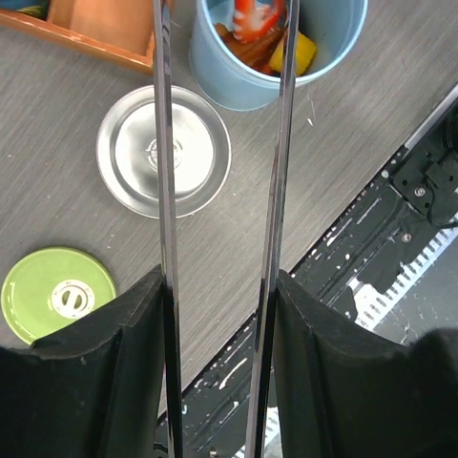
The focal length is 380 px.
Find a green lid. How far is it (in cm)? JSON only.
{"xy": [56, 285], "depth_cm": 38.6}
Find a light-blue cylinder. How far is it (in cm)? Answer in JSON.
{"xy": [332, 23], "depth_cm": 27.8}
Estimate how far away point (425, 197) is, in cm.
42.3
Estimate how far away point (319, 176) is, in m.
0.410
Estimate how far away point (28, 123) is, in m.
0.362
